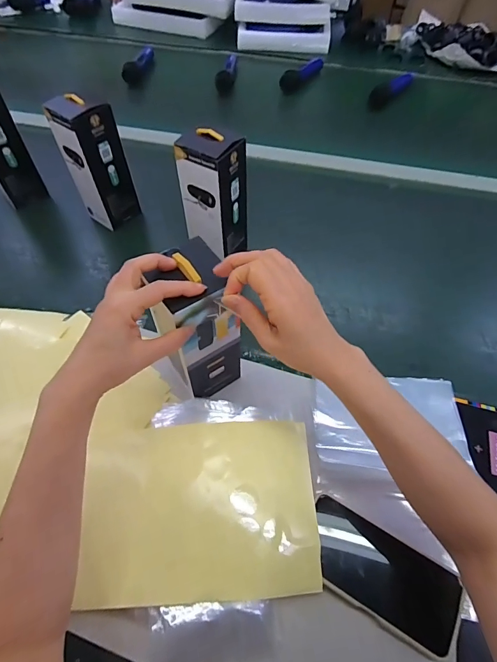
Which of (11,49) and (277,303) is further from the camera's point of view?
(11,49)

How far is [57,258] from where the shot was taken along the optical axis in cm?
79.9

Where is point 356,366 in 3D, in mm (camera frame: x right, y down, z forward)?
(93, 31, 320)

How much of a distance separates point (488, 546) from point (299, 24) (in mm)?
1477

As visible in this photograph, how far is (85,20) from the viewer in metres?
1.43

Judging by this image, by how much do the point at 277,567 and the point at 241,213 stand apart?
1.613 feet

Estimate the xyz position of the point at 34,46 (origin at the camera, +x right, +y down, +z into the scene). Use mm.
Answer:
(-788, -1047, 1371)

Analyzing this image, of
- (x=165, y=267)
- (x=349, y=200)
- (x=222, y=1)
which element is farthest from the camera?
(x=222, y=1)

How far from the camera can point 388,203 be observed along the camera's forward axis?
2.700ft

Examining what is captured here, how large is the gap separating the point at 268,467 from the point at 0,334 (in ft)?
1.51

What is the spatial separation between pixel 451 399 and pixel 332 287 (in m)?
0.53

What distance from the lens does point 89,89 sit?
1.53 metres

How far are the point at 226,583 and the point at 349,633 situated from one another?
0.13 meters

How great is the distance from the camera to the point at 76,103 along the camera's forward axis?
0.56 meters

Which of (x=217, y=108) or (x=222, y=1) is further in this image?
(x=222, y=1)

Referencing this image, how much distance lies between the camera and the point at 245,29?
121.8 centimetres

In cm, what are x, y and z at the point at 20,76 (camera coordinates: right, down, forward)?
(-85.0, -94.8, 138.6)

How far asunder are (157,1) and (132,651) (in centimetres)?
173.0

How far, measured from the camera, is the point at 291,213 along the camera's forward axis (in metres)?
0.92

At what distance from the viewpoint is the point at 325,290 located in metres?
0.98

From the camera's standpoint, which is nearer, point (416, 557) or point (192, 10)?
point (416, 557)

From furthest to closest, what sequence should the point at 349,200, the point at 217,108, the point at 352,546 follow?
1. the point at 217,108
2. the point at 349,200
3. the point at 352,546

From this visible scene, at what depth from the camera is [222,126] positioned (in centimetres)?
102.2
